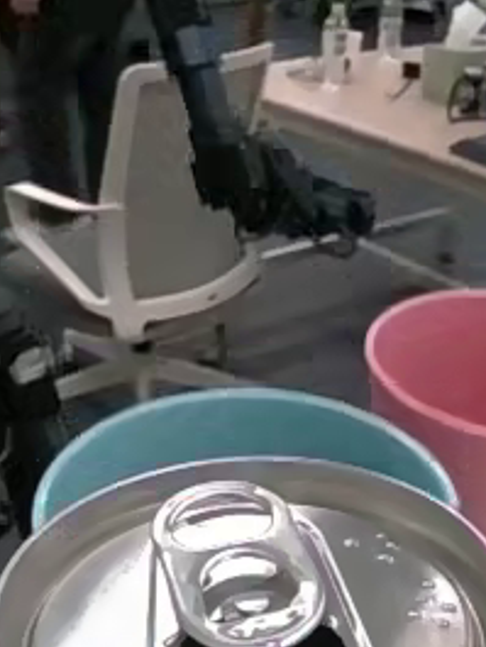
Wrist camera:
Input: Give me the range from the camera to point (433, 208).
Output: About 3.47 m.
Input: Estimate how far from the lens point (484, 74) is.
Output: About 2.26 m.
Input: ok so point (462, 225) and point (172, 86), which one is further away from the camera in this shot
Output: Point (462, 225).
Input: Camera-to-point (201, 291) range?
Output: About 2.11 m.
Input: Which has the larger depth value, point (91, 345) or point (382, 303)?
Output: Point (382, 303).
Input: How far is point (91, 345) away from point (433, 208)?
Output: About 1.55 m.
